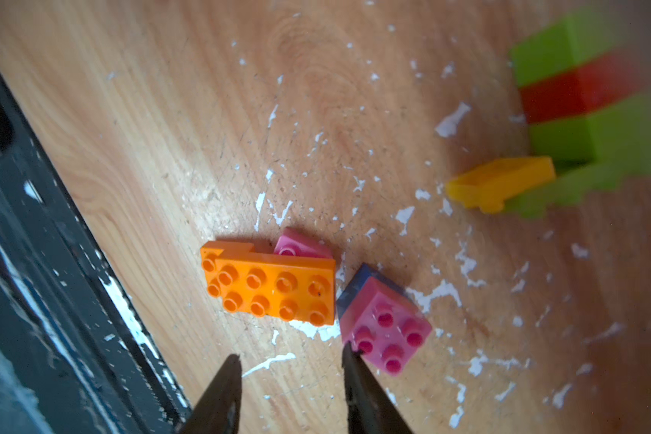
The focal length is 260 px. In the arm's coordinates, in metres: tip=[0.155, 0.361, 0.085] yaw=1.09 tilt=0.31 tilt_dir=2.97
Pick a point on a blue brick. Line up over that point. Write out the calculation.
Blue brick: at (353, 287)
Where the gripper would land: (301, 319)
Offset right in the image ~ 0.028 m
Offset up in the image ~ 0.007 m
Image right, in the arm's axes = (cos(yaw), sin(yaw)) = (cos(1.09), sin(1.09)) = (0.462, 0.887)
Image up, in the arm's axes = (-sin(yaw), cos(yaw)) = (-0.887, 0.462)
Move = offset right * image right + offset up * image up = 0.028 * (0.462, 0.887) + 0.007 * (-0.887, 0.462) = (0.007, 0.028) m
Target = tip + move = (0.155, 0.361) + (0.007, 0.028) = (0.162, 0.389) m
Distance to move = sqrt(0.007**2 + 0.028**2) = 0.029 m
Lined up before the move (within 0.02 m)? 0.029 >= 0.02, so no
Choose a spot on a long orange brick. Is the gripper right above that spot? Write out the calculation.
Long orange brick: at (270, 290)
Where the gripper would land: (301, 319)
Offset right in the image ~ -0.017 m
Offset up in the image ~ 0.013 m
Image right, in the arm's axes = (cos(yaw), sin(yaw)) = (cos(1.09), sin(1.09)) = (0.462, 0.887)
Image up, in the arm's axes = (-sin(yaw), cos(yaw)) = (-0.887, 0.462)
Move = offset right * image right + offset up * image up = -0.017 * (0.462, 0.887) + 0.013 * (-0.887, 0.462) = (-0.019, -0.009) m
Target = tip + move = (0.155, 0.361) + (-0.019, -0.009) = (0.136, 0.352) m
Distance to move = sqrt((-0.019)**2 + (-0.009)**2) = 0.021 m
Lined up (within 0.02 m)? 0.021 >= 0.02, so no
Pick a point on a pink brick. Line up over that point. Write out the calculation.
Pink brick: at (385, 322)
Where the gripper would land: (301, 319)
Offset right in the image ~ 0.039 m
Offset up in the image ~ 0.003 m
Image right, in the arm's axes = (cos(yaw), sin(yaw)) = (cos(1.09), sin(1.09)) = (0.462, 0.887)
Image up, in the arm's axes = (-sin(yaw), cos(yaw)) = (-0.887, 0.462)
Move = offset right * image right + offset up * image up = 0.039 * (0.462, 0.887) + 0.003 * (-0.887, 0.462) = (0.015, 0.036) m
Target = tip + move = (0.155, 0.361) + (0.015, 0.036) = (0.170, 0.397) m
Distance to move = sqrt(0.015**2 + 0.036**2) = 0.039 m
Lined up before the move (within 0.02 m)? 0.039 >= 0.02, so no
